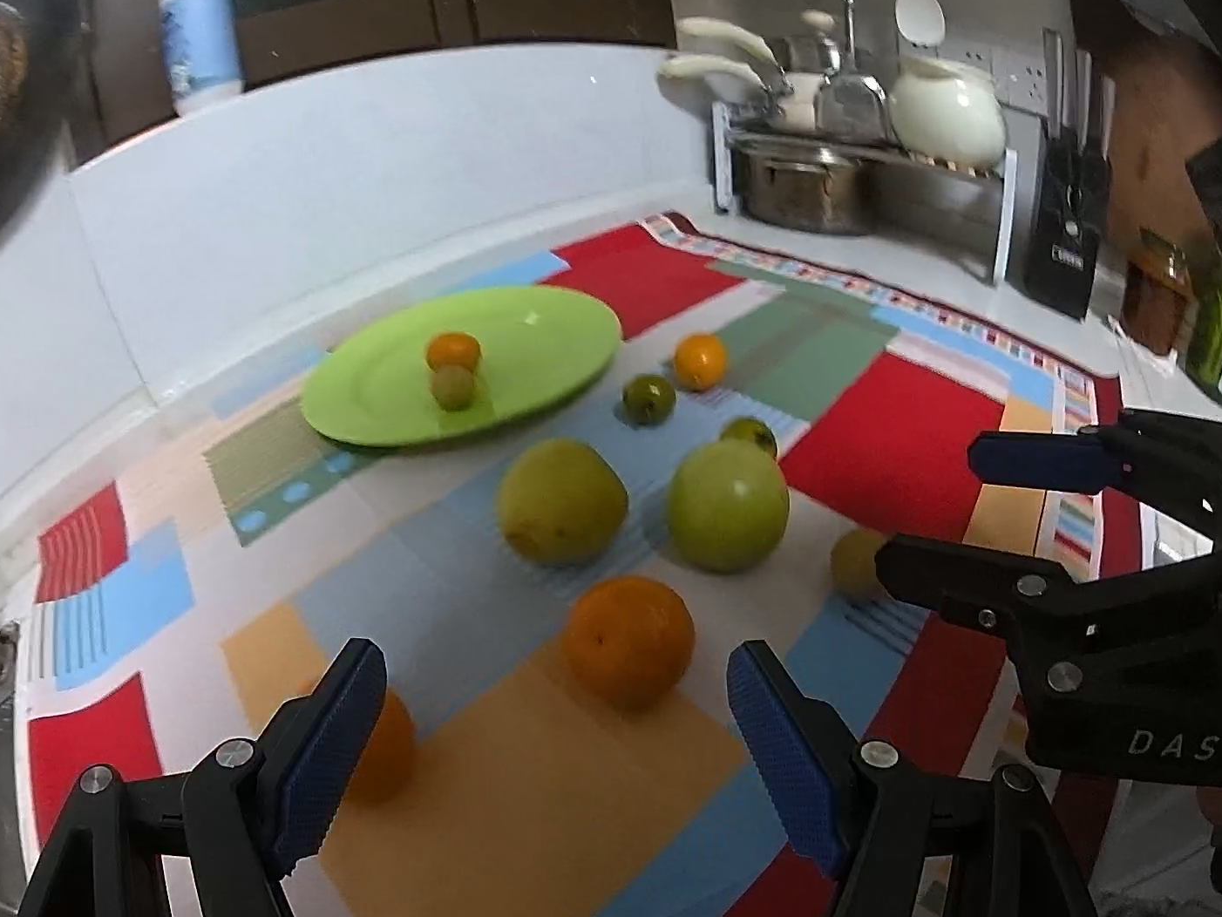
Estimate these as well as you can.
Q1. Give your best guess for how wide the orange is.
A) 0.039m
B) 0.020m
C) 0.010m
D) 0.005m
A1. A) 0.039m

